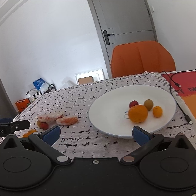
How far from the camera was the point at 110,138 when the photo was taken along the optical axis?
0.207m

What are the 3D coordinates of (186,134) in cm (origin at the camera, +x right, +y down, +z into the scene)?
(16.3, 6.6, 15.2)

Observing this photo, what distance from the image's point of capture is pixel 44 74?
6.093ft

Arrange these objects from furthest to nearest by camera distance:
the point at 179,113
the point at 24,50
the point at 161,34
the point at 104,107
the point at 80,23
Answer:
the point at 24,50 > the point at 80,23 > the point at 161,34 > the point at 104,107 > the point at 179,113

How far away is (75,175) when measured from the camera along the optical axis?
0.043 meters

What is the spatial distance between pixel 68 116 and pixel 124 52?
1.899 ft

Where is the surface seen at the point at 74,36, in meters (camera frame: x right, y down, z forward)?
(-0.344, -0.923, 1.484)

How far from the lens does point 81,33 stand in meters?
1.452

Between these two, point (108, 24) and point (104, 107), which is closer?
point (104, 107)

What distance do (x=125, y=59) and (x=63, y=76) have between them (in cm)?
136.2

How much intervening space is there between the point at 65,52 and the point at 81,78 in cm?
50.8

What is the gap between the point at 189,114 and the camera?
0.182 metres

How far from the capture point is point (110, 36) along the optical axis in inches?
55.51

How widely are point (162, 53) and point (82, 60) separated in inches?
48.66

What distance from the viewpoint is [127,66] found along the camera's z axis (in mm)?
689

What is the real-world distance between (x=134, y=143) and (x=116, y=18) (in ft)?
5.298

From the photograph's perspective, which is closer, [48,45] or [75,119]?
[75,119]

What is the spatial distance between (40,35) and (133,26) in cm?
149.6

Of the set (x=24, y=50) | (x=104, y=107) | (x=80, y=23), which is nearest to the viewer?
(x=104, y=107)

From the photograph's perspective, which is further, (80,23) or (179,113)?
(80,23)

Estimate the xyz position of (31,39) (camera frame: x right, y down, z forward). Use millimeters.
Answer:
(-1188, -1061, 1572)

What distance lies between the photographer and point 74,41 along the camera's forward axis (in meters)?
1.524

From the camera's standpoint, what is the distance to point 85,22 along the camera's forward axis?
1357 millimetres
